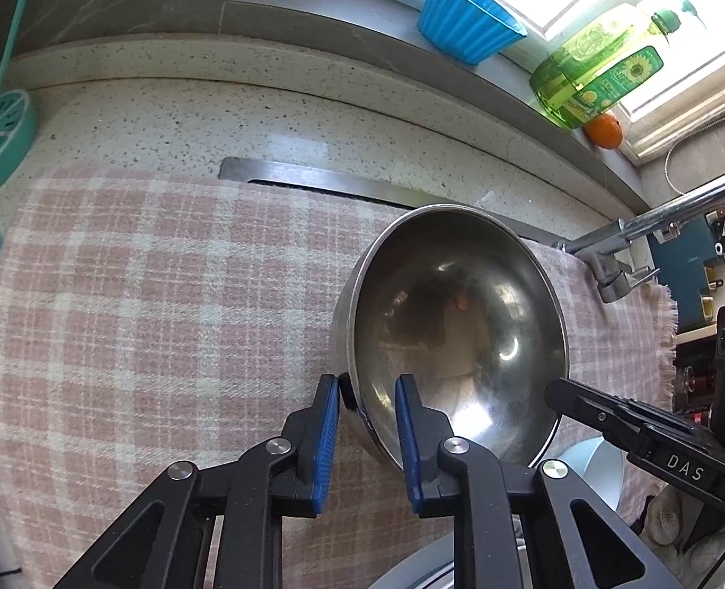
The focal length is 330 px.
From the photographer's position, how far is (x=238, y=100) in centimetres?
24.2

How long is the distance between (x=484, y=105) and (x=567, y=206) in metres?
0.234

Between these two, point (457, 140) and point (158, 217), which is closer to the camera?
point (158, 217)

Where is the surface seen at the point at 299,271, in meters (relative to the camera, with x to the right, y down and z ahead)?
(-0.038, -0.014, 0.191)

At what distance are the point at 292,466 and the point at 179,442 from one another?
0.349 ft

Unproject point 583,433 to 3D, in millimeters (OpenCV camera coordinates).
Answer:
(234, 148, 265)

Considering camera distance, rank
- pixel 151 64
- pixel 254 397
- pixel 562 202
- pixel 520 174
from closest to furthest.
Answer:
pixel 254 397 → pixel 151 64 → pixel 520 174 → pixel 562 202

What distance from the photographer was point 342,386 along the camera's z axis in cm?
11.8

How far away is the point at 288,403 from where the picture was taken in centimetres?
16.7

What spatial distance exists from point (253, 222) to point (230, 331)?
68mm

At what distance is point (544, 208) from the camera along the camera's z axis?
1.265 feet

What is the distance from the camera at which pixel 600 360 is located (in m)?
0.307

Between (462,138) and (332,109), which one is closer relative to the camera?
(332,109)

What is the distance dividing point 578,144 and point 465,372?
0.384 m

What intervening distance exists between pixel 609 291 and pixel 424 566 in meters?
0.351

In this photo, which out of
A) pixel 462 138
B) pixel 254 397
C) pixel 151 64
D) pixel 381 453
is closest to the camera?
pixel 381 453

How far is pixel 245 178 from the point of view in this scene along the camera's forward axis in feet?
0.733

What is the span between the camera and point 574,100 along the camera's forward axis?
28.1cm

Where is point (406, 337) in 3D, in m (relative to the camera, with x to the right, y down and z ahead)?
(0.024, 0.023, 0.172)

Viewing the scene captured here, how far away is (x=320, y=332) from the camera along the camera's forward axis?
0.611 feet

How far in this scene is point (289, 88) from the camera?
26.2 centimetres

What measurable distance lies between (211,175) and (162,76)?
139mm

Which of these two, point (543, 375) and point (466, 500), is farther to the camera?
point (543, 375)
